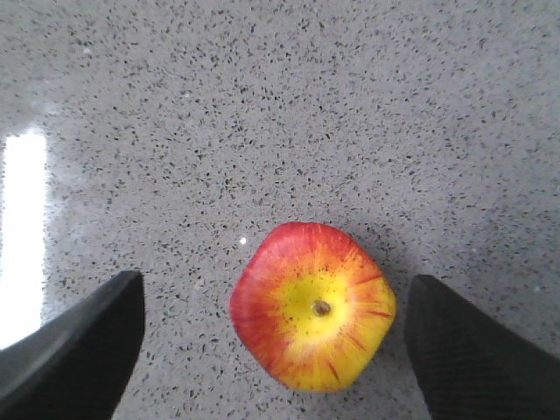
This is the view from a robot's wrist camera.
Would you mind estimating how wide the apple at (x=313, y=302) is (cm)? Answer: About 6.2 centimetres, judging by the image.
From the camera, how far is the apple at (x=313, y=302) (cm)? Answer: Looks like 18.2 centimetres.
